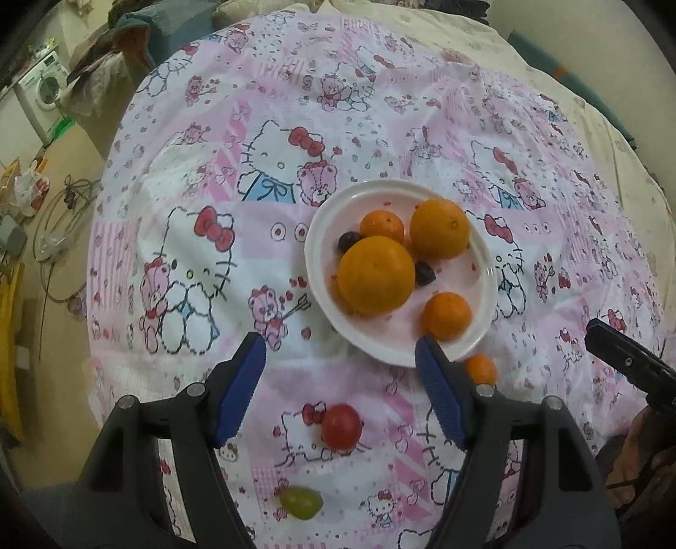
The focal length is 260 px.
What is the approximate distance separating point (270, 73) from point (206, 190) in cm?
22.4

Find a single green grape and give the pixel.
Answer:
(301,501)

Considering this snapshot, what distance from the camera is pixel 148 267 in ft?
0.624

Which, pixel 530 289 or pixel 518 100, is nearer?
pixel 530 289

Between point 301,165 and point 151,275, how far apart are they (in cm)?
19.4

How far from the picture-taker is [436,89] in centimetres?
36.1

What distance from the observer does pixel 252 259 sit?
217 millimetres

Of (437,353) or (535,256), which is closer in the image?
(437,353)

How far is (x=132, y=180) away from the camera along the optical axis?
0.231m

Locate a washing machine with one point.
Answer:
(42, 87)

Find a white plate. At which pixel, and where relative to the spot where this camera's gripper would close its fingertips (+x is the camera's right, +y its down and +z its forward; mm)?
(486, 292), offset (152, -13, 109)

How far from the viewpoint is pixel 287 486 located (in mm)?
150

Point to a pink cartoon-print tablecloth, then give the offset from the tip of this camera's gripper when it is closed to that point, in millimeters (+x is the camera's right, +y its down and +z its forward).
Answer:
(203, 178), offset (-139, -130, 98)

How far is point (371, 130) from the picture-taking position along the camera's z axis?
0.314m

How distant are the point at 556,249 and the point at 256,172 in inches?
16.07

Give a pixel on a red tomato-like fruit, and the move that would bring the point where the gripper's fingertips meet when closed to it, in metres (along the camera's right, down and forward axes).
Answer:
(341, 427), offset (0.002, 0.080, 0.036)

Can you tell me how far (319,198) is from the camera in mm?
263

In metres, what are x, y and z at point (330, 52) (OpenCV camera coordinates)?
(-0.016, -0.395, 0.349)

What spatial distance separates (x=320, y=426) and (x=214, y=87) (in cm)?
44.9

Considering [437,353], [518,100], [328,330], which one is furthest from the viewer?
[518,100]

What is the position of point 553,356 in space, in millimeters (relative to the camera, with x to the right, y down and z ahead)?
(259, 104, 223)

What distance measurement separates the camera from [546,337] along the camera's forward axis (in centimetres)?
24.2

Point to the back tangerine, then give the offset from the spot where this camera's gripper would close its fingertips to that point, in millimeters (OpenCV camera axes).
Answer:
[383, 224], offset (40, -77, 103)
